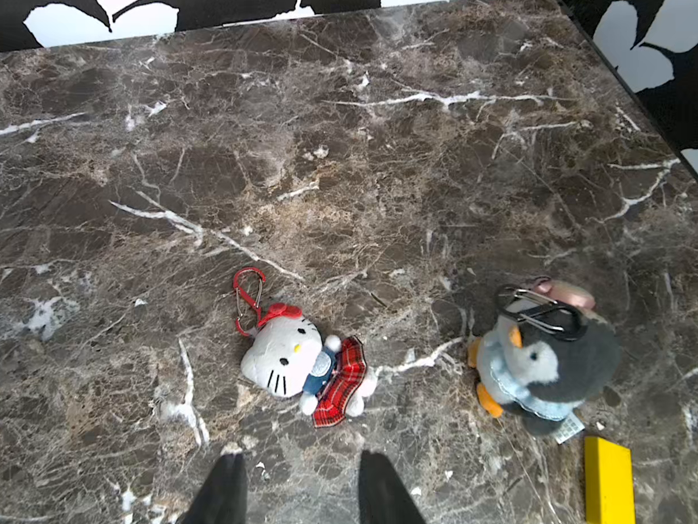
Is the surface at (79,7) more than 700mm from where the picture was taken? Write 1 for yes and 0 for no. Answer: 0
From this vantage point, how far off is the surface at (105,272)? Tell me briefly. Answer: I'd say 273mm.
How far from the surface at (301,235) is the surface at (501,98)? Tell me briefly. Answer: I get 314mm.
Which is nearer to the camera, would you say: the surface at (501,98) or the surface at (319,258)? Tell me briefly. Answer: The surface at (319,258) is nearer the lens.
